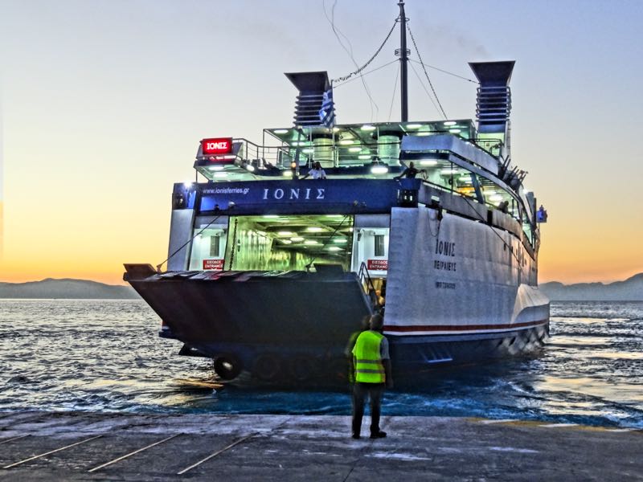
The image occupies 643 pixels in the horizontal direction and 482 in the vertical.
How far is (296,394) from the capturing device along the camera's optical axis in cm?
1748

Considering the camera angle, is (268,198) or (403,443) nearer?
(403,443)

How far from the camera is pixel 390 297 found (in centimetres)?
1703

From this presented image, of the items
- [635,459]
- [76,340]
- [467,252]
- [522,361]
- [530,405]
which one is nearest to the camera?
[635,459]

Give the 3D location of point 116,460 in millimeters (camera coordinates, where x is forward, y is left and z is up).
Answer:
(8297, 2345, -2511)

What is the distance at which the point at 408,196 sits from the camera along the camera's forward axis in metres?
17.6

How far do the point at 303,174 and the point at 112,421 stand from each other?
502 inches

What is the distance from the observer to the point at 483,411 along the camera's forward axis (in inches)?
606

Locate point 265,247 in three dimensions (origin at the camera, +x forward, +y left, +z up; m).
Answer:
(22.53, 1.73, -0.19)

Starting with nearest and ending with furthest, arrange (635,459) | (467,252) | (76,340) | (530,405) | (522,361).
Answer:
(635,459) < (530,405) < (467,252) < (522,361) < (76,340)

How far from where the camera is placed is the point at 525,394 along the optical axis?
18.5 meters

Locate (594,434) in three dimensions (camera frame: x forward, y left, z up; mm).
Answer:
(9953, -3738, -2648)

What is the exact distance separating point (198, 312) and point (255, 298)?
1.71 m

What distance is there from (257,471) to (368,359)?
8.15 ft

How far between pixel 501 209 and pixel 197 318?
37.2 ft

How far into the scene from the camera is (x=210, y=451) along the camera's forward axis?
8734 millimetres

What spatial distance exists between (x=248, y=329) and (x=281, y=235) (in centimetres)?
574

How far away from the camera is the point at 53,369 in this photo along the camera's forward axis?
26.7 meters

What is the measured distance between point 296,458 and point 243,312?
8.79 m

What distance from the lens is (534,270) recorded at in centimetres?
3531

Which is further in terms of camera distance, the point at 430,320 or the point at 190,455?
the point at 430,320

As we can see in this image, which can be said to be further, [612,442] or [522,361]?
[522,361]

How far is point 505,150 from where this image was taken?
29.0 meters
